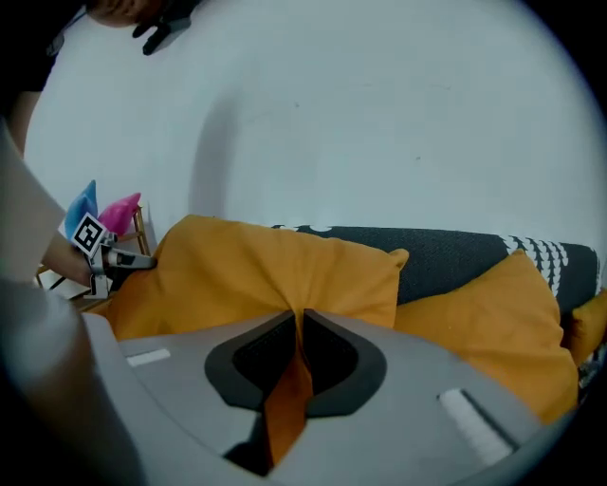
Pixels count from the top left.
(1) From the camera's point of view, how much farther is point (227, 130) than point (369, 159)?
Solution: 10.2 cm.
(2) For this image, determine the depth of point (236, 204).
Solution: 38.4 cm.
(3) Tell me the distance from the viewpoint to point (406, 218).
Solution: 23.2 cm.
